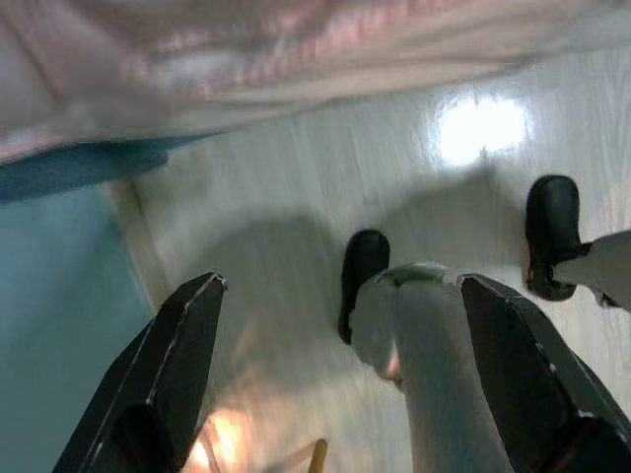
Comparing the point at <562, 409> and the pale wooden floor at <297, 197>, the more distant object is the pale wooden floor at <297, 197>.
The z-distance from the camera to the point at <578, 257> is 55 cm.
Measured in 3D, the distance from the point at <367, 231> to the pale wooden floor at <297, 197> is 12 cm.
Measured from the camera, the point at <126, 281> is 63 cm away.
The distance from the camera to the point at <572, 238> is 60 cm.
